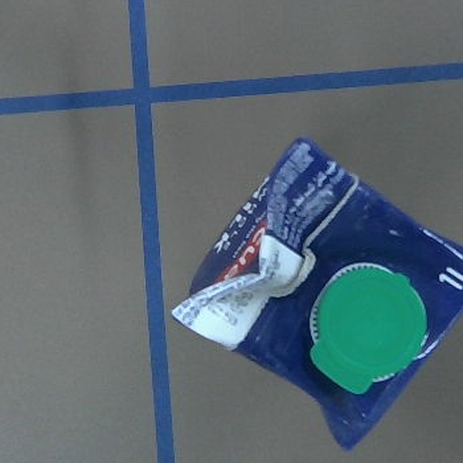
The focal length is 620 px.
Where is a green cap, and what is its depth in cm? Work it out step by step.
Position in the image: (371, 311)
Opposite edges: (311, 358), (417, 294)
Apparent span = sqrt((417 - 311)**2 + (358 - 294)**2) = 124 px
True span ~ 3.5 cm
Distance = focal length * true span / apparent span = 620 * 3.5 / 124 = 17.5 cm
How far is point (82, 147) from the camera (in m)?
0.376
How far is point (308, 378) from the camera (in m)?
0.175
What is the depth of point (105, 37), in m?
0.380
